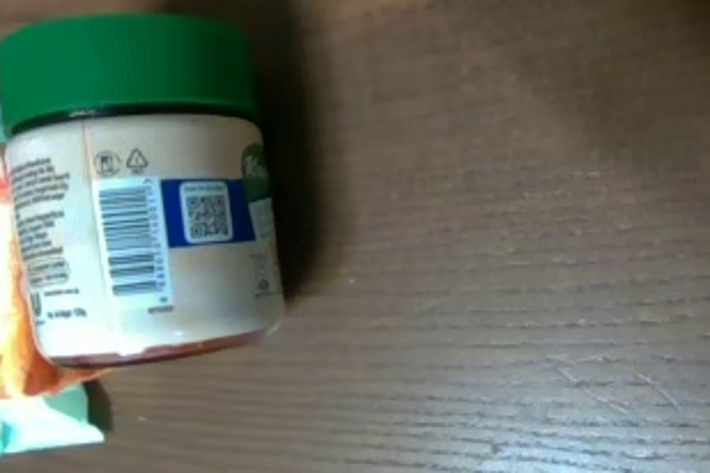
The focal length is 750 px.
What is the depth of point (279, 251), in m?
0.23
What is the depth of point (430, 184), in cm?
21.3
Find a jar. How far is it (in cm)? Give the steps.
Pixel: (134, 154)
Endpoints: (115, 14), (164, 357)
Span in pixels = sqrt((164 - 115)^2 + (357 - 14)^2) = 346 px
Real span ≈ 8.4 cm
Distance from the camera = focal length * real span / span in pixels = 750 * 8.4 / 346 = 18.2 cm
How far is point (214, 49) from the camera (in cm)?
19.5
